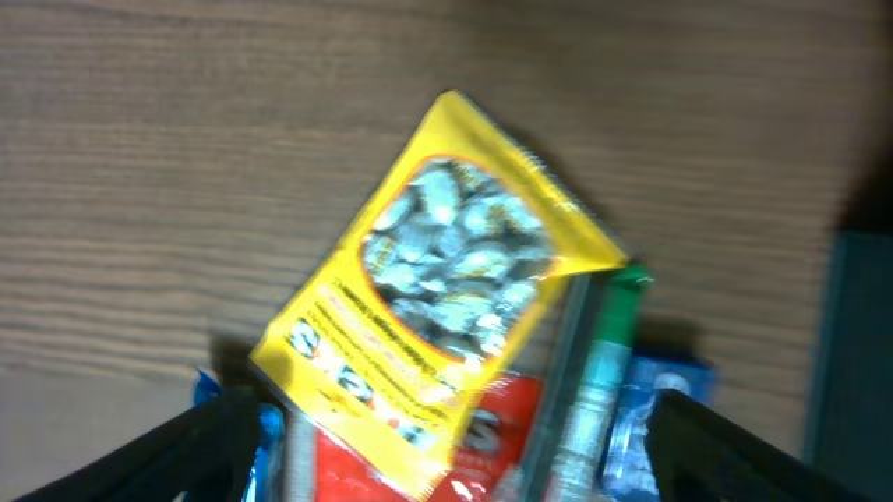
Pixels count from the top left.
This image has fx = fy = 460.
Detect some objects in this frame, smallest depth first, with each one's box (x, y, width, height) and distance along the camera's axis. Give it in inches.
- yellow snack packet: [251, 91, 377, 408], 8.0 in
- green tube: [520, 264, 132, 238], 8.4 in
- blue wrapper: [600, 356, 114, 146], 8.7 in
- red snack packet: [315, 375, 226, 127], 9.0 in
- blue packet: [193, 370, 92, 132], 9.1 in

